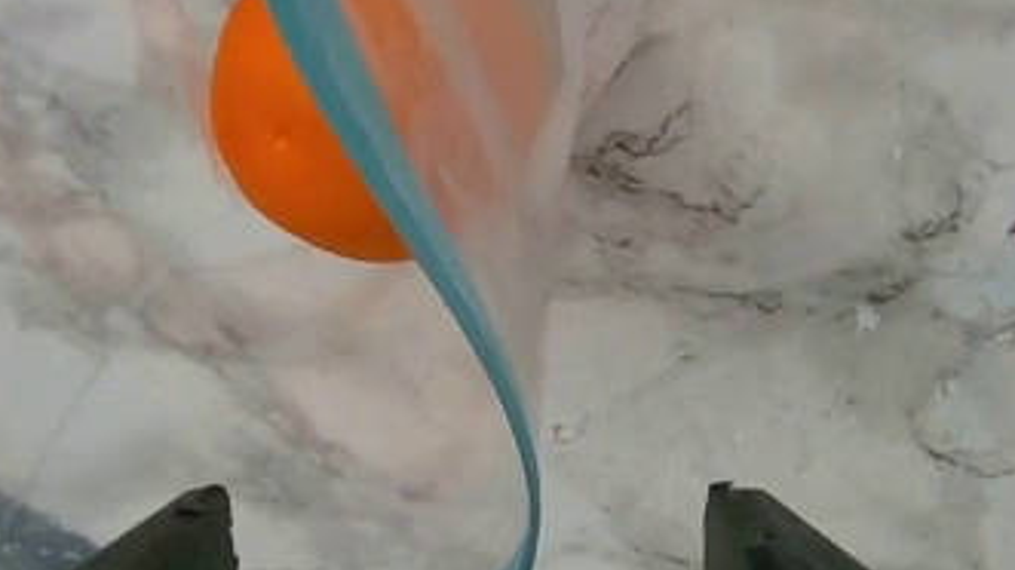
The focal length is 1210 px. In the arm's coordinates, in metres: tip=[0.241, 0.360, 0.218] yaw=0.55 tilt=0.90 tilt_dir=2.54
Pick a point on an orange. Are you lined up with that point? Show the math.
Orange: at (277, 142)
Going straight down, the gripper lands at: (841, 383)
Error right in the image ~ -0.088 m
Error up in the image ~ 0.059 m
Image right, in the arm's axes = (cos(yaw), sin(yaw)) = (cos(0.55), sin(0.55)) = (0.853, 0.523)
Image up, in the arm's axes = (-sin(yaw), cos(yaw)) = (-0.523, 0.853)
Move = error right * image right + error up * image up = -0.088 * (0.853, 0.523) + 0.059 * (-0.523, 0.853) = (-0.106, 0.004) m
New position = tip + move = (0.241, 0.360) + (-0.106, 0.004) = (0.135, 0.364) m
Distance to move = sqrt((-0.106)**2 + 0.004**2) = 0.106 m
Lined up (within 0.02 m)? 0.106 >= 0.02, so no
